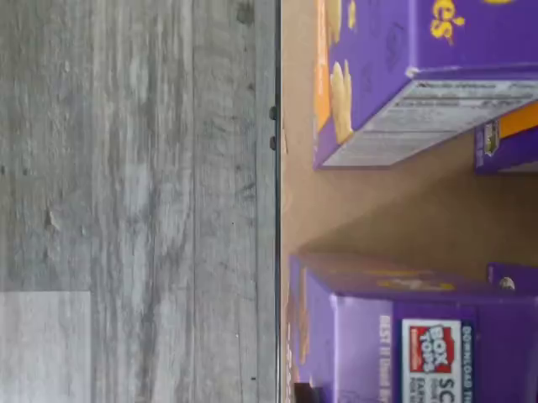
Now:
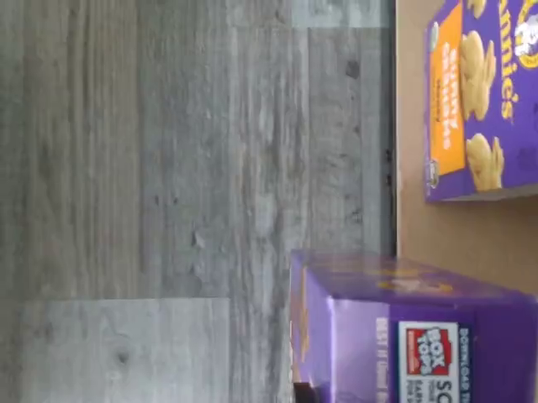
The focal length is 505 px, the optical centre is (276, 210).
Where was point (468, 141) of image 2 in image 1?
[331, 77]
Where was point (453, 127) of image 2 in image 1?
[323, 64]
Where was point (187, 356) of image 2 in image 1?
[38, 361]
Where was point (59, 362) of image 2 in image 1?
out of view
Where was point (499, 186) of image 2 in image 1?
[350, 128]
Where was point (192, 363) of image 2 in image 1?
[46, 369]
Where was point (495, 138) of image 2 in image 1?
[346, 62]
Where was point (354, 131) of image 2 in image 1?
[247, 88]
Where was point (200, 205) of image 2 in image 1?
[56, 176]
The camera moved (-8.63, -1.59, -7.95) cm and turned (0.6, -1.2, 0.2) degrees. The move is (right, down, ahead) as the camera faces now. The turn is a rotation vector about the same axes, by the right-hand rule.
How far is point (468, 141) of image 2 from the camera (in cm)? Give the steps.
Same point in image 1: (331, 77)
Lens distortion: small
Without the rotation = (331, 77) rotated by (-0.6, 1.2, -0.2) degrees = (341, 82)
Disparity in x = 341 − 468 = -127 px
Pixels from centre = 341 − 276 = 65 px
Depth = (focal length × move right − pixels from centre × move ahead) / disparity = (505 × (-8.63) − 65 × (-7.95)) / (-127) = (-4358.15 − (-516.75)) / (-127) = -3841.4 / (-127) = 30.2 cm
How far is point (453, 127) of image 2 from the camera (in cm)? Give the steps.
Same point in image 1: (323, 64)
Lens distortion: small
Without the rotation = (323, 64) rotated by (-0.6, 1.2, -0.2) degrees = (333, 69)
Disparity in x = 333 − 453 = -120 px
Pixels from centre = 333 − 276 = 57 px
Depth = (focal length × move right − pixels from centre × move ahead) / disparity = (505 × (-8.63) − 57 × (-7.95)) / (-120) = (-4358.15 − (-453.15)) / (-120) = -3905 / (-120) = 32.5 cm
